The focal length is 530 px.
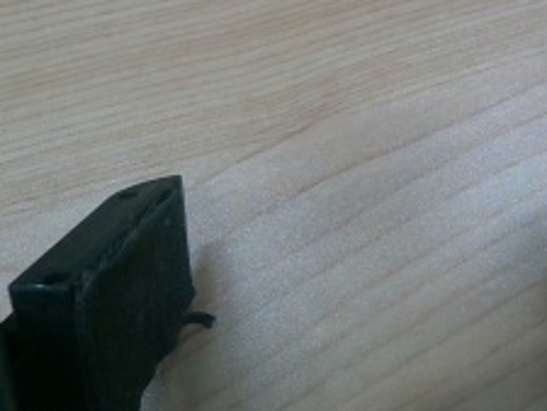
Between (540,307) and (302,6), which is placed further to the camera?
(302,6)

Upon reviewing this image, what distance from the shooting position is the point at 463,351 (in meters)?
0.09

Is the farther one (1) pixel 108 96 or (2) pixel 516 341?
(1) pixel 108 96

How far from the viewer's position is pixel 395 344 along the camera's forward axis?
0.10m

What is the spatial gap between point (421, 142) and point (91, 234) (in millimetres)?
71

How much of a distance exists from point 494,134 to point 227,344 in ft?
0.23

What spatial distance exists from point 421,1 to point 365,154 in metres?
0.05

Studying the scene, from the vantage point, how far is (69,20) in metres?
0.14

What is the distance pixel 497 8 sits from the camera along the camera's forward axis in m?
0.13

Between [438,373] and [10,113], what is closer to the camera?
[438,373]

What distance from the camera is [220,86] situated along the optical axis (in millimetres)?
124

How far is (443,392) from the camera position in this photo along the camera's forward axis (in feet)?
0.29

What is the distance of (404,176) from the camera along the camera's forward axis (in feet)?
0.36

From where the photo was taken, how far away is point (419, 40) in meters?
0.12

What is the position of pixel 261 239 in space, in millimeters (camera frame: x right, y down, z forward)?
(-2, 7, 107)

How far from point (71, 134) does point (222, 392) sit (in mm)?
66

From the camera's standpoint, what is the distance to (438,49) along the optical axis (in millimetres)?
123

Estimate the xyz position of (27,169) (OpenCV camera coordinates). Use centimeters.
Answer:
(-5.2, -0.8, 12.0)

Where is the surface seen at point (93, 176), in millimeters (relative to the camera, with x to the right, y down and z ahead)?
(-38, -6, 117)

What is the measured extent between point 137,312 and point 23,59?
0.292 ft
